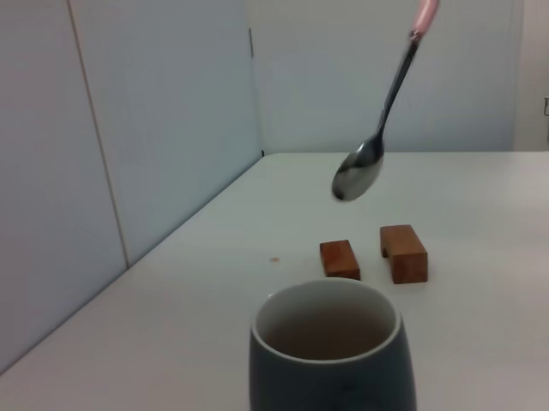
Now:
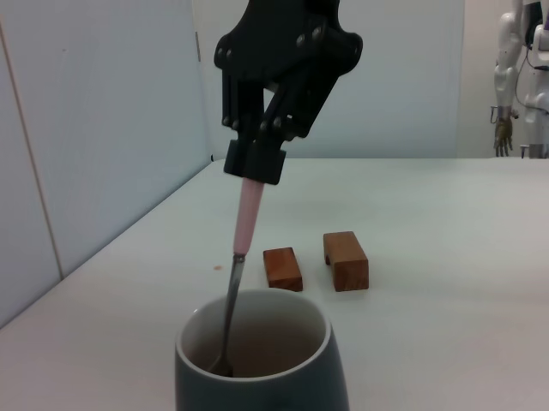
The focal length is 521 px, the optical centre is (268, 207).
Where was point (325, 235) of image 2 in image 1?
[382, 228]
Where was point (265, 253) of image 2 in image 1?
[322, 245]
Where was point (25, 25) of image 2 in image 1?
[96, 27]
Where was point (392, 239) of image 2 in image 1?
[449, 233]
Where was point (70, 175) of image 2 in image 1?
[136, 169]
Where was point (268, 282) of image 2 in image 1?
[325, 273]
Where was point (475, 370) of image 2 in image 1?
[539, 362]
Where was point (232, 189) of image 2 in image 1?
[285, 183]
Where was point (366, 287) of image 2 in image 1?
[425, 280]
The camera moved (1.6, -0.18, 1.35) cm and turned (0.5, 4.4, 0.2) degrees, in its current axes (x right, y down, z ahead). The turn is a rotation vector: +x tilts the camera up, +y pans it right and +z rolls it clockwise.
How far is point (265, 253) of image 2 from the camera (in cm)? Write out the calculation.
Same point in image 1: (322, 245)
Lens distortion: small
Without the rotation = (322, 245) rotated by (-0.5, -4.4, -0.2) degrees = (282, 249)
Shift in x = 282 - 265 = 17 px
Pixels from centre = 282 - 268 = 14 px
Depth = (focal length * move right - pixels from centre * move ahead) / shift = (521 * 1.6 - 14 * 1.35) / 17 = (833.6 - 18.9) / 17 = 814.7 / 17 = 47.9 cm
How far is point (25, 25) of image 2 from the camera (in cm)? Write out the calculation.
Same point in image 1: (96, 27)
Lens distortion: small
Without the rotation = (96, 27) rotated by (-0.5, -4.4, -0.2) degrees = (50, 28)
Shift in x = 50 - 25 = 25 px
Pixels from centre = 50 - 268 = -218 px
Depth = (focal length * move right - pixels from centre * move ahead) / shift = (521 * 1.6 - (-218) * 1.35) / 25 = (833.6 - (-294.3)) / 25 = 1127.9 / 25 = 45.1 cm
